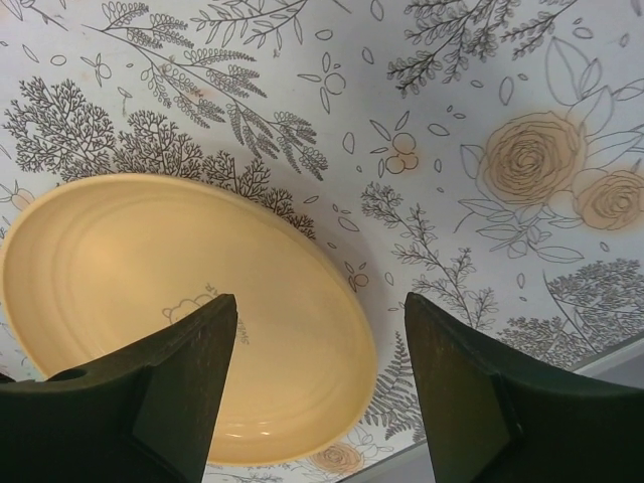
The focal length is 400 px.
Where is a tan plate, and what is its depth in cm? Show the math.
Location: (115, 256)
Edges: (17, 220), (367, 403)
Apparent size = √((367 − 17)² + (403 − 220)²) = 395 px
Real size ≈ 18.8 cm
Distance from the camera = focal length × real size / apparent size = 400 × 18.8 / 395 = 19.0 cm
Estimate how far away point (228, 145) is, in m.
0.174
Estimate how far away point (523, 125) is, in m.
0.153
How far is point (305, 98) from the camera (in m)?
0.159
